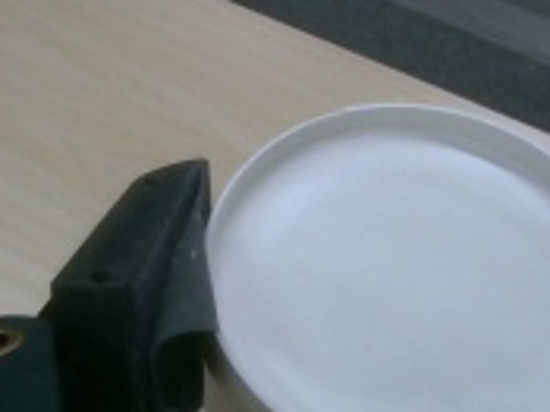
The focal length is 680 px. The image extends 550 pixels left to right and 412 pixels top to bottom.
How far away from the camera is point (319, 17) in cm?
158.7

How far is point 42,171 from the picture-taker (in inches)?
14.22

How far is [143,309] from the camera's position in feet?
0.237

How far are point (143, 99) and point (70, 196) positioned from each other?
3.21 inches

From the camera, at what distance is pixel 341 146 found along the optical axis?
0.093 metres

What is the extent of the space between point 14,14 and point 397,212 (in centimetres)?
42.6

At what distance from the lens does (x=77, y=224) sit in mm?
340

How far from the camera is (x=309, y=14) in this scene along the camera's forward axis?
5.218 ft

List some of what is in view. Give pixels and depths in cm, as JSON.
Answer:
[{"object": "upturned white cup", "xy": [413, 303], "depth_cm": 8.1}]

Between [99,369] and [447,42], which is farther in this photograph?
[447,42]

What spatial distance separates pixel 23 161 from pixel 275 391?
0.320m

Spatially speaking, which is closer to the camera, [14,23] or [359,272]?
[359,272]

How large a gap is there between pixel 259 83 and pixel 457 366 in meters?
0.356

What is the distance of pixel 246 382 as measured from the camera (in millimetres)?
73

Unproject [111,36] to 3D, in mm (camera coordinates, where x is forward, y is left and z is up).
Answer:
(441, 104, 109)

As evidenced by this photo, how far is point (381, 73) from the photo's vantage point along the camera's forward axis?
43.2cm

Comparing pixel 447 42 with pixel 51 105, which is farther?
pixel 447 42

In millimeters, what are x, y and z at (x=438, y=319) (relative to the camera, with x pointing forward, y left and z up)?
(80, -19, -13)
